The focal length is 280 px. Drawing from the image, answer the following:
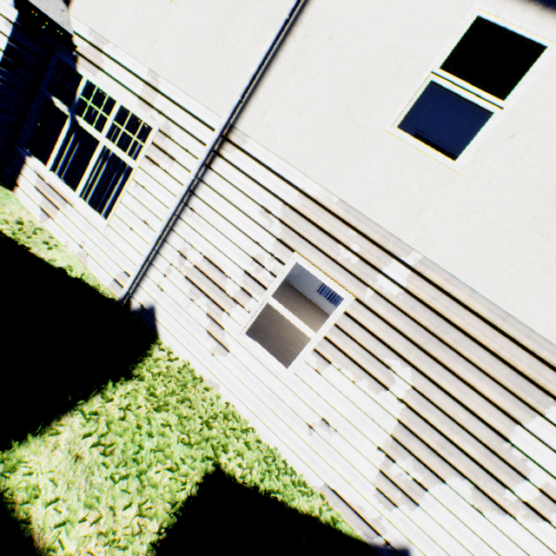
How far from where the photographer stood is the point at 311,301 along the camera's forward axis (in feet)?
45.8

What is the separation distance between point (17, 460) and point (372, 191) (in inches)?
177

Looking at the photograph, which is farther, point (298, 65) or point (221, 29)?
point (221, 29)

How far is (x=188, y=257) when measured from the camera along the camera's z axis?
447 cm

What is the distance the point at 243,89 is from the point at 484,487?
6.02 meters

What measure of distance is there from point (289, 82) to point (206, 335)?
390cm

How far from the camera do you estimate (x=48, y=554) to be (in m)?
2.03

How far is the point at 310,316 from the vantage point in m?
11.5

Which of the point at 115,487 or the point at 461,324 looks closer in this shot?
the point at 115,487

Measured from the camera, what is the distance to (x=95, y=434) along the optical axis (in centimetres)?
281

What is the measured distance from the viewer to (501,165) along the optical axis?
3.17m

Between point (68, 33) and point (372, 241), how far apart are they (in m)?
6.39

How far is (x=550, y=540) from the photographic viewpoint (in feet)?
10.4

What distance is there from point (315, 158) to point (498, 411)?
152 inches

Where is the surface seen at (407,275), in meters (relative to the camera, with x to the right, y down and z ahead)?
(1.64, -0.03, 3.51)

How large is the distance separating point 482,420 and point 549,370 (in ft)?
3.00

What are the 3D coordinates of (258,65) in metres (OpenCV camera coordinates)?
(-0.27, -2.95, 3.86)

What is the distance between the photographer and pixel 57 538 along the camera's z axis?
2.12m

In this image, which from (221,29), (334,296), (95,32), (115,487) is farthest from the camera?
(334,296)

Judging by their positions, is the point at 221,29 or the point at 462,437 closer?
the point at 462,437

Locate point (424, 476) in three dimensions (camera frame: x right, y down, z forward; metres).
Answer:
(1.87, 2.54, 3.55)

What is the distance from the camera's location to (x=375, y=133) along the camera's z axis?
11.7ft

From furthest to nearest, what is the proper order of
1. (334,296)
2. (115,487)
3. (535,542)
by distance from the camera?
(334,296)
(535,542)
(115,487)
